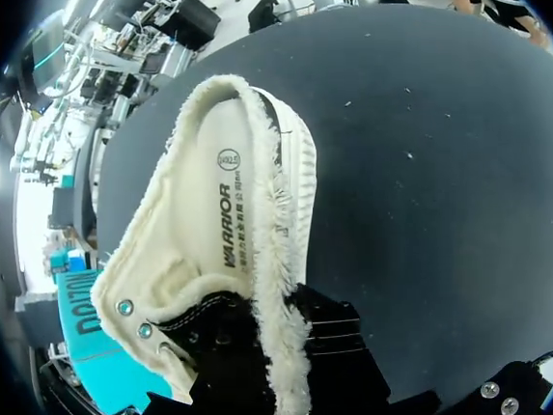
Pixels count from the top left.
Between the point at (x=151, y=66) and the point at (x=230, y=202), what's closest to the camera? point at (x=230, y=202)
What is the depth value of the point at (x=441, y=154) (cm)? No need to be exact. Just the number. 9
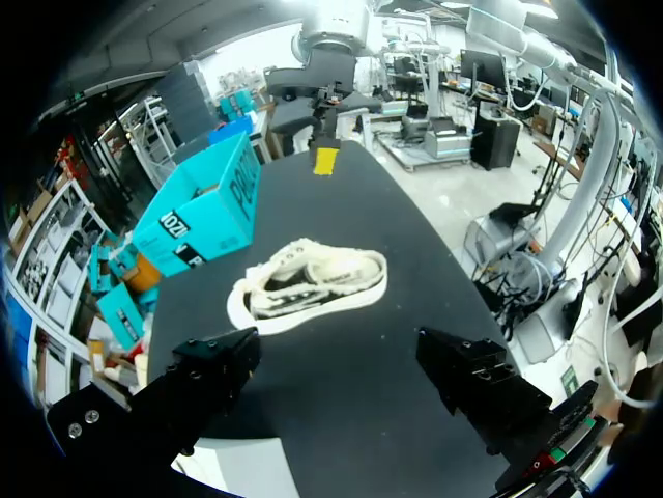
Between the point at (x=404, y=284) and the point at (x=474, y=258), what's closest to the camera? point at (x=404, y=284)
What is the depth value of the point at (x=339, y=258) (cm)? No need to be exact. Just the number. 33
